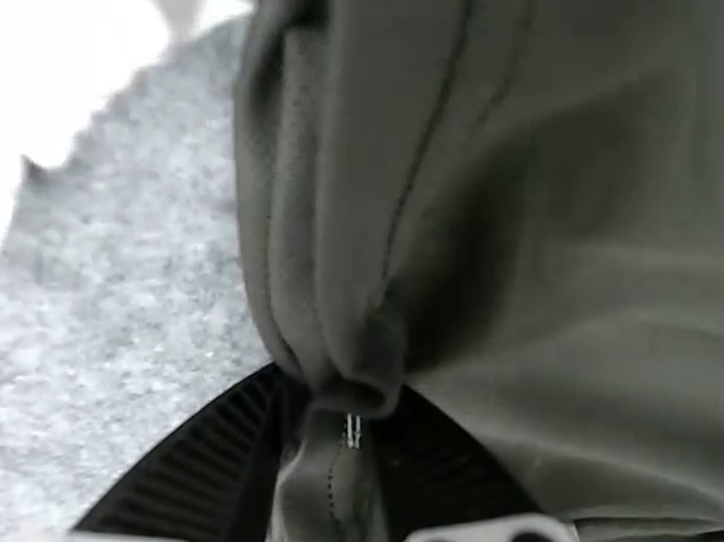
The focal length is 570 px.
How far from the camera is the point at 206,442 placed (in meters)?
0.096

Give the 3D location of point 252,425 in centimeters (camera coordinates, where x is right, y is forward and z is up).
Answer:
(-1.9, 10.1, -2.7)

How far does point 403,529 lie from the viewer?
80mm

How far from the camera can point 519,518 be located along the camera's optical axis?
0.080 metres

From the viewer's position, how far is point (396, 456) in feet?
0.311

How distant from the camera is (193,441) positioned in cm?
9.6

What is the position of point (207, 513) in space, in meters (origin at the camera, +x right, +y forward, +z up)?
(-0.022, 0.082, -0.035)

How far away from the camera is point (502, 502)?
0.085 meters

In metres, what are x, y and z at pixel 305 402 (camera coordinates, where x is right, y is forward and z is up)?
(-0.012, 0.116, -0.027)

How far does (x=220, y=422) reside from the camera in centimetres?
10.1

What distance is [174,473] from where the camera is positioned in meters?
0.089

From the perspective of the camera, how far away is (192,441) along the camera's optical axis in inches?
3.77
